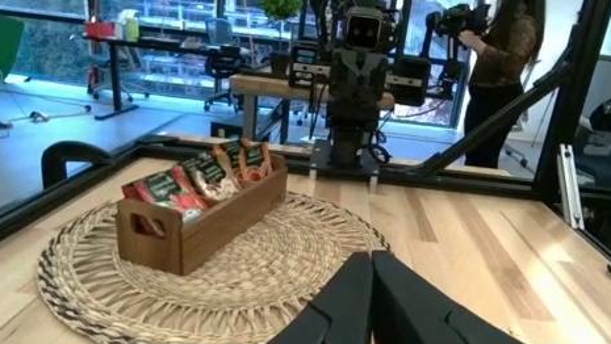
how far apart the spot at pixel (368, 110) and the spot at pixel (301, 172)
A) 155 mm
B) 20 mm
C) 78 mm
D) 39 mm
A) 155 mm
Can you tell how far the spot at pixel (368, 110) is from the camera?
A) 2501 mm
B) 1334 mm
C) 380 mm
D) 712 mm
D) 712 mm
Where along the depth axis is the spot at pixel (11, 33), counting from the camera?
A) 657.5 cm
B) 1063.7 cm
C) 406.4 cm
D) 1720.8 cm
C) 406.4 cm
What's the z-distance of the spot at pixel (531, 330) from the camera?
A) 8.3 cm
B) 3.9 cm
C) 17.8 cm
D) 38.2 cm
D) 38.2 cm
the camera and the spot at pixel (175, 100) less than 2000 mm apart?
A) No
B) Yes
A) No
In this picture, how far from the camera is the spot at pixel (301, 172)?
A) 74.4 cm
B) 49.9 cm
A) 74.4 cm
